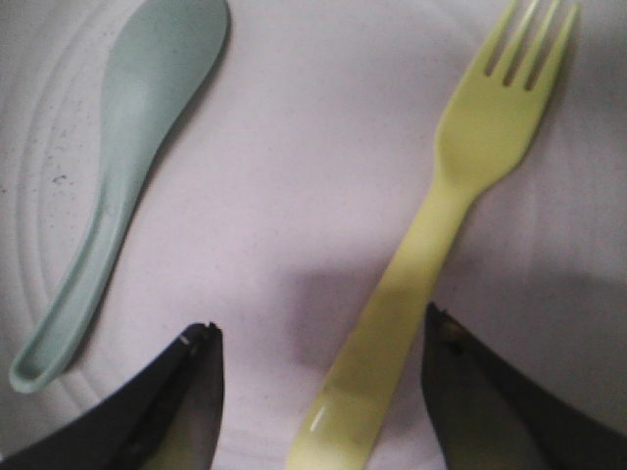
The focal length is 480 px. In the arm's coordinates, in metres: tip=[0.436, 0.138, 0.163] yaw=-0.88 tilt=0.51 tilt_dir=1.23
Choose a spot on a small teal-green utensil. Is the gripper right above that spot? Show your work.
Small teal-green utensil: pixel (168, 46)
Going straight down, the gripper lands at: (350, 335)
Error right in the image ~ -0.052 m
Error up in the image ~ 0.091 m
Image right, in the arm's axes = (cos(yaw), sin(yaw)) = (cos(-0.88), sin(-0.88)) = (0.637, -0.771)
Image up, in the arm's axes = (-sin(yaw), cos(yaw)) = (0.771, 0.637)
Move = error right * image right + error up * image up = -0.052 * (0.637, -0.771) + 0.091 * (0.771, 0.637) = (0.037, 0.098) m
Target = tip + move = (0.436, 0.138) + (0.037, 0.098) = (0.473, 0.236) m
Distance to move = sqrt(0.037**2 + 0.098**2) = 0.105 m
Lined up (within 0.02 m)? 0.105 >= 0.02, so no
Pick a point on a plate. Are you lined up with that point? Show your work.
Plate: pixel (286, 190)
Going straight down, the gripper lands at: (350, 335)
Error right in the image ~ -0.021 m
Error up in the image ~ 0.046 m
Image right, in the arm's axes = (cos(yaw), sin(yaw)) = (cos(-0.88), sin(-0.88)) = (0.637, -0.771)
Image up, in the arm's axes = (-sin(yaw), cos(yaw)) = (0.771, 0.637)
Move = error right * image right + error up * image up = -0.021 * (0.637, -0.771) + 0.046 * (0.771, 0.637) = (0.022, 0.045) m
Target = tip + move = (0.436, 0.138) + (0.022, 0.045) = (0.458, 0.183) m
Distance to move = sqrt(0.022**2 + 0.045**2) = 0.050 m
Lined up (within 0.02 m)? 0.050 >= 0.02, so no
